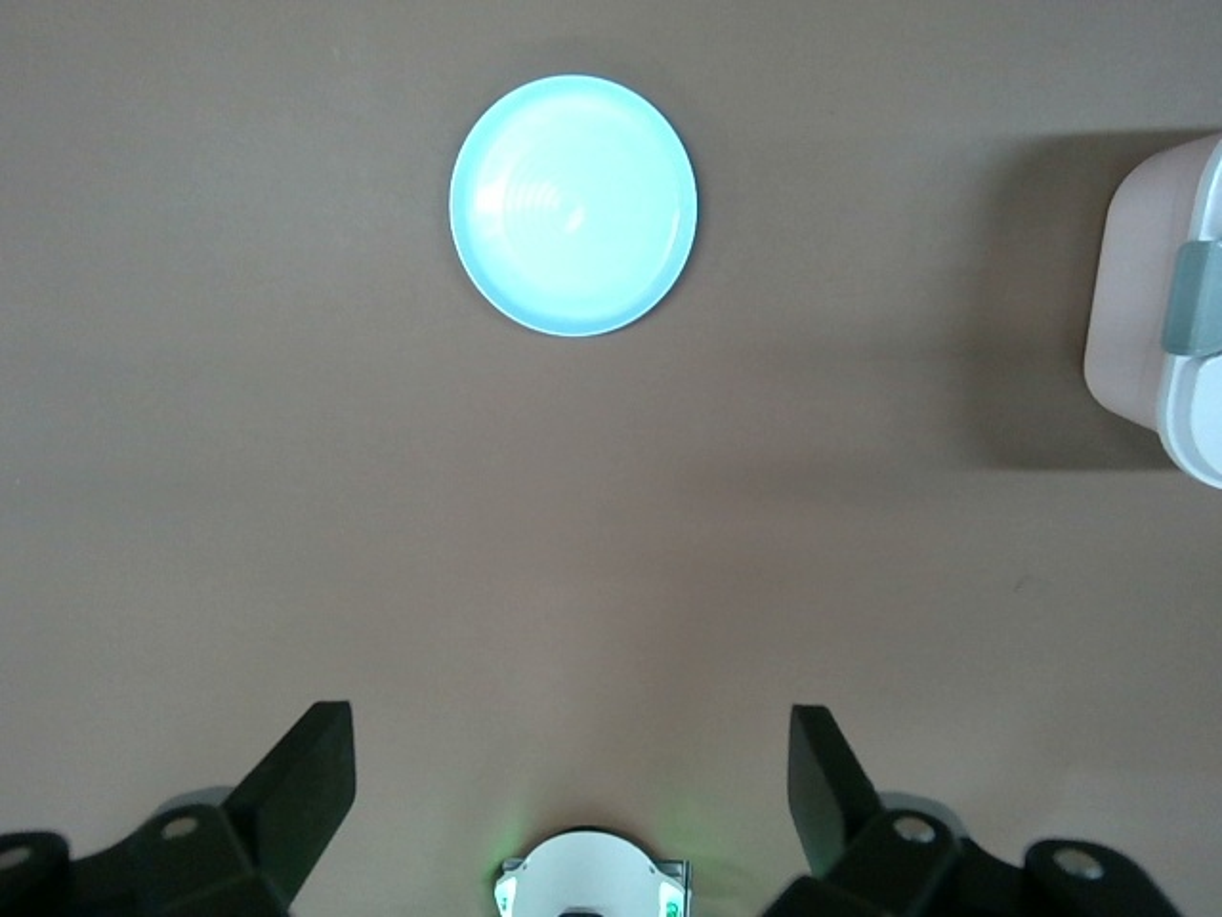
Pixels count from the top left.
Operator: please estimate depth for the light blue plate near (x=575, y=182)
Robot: It's 55.6cm away.
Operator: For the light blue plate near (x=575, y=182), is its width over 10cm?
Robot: Yes.
